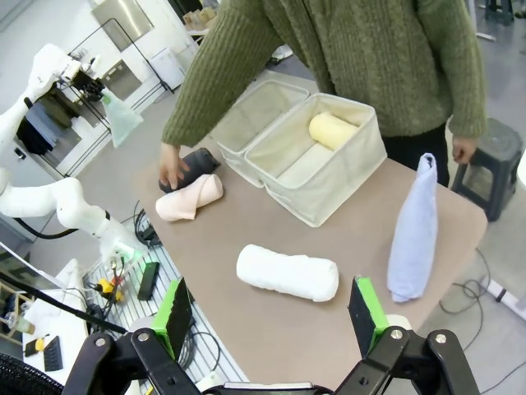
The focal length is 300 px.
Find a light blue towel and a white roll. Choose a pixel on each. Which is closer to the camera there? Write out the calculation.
Light blue towel: pixel (412, 257), depth ≈ 47.9 cm
White roll: pixel (302, 276), depth ≈ 55.6 cm
Depths: 47.9 < 55.6
Closer to the camera: light blue towel
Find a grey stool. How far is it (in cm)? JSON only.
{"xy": [499, 151], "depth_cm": 103.7}
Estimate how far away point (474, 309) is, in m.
1.095
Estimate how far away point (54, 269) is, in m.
2.884
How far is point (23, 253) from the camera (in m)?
3.619
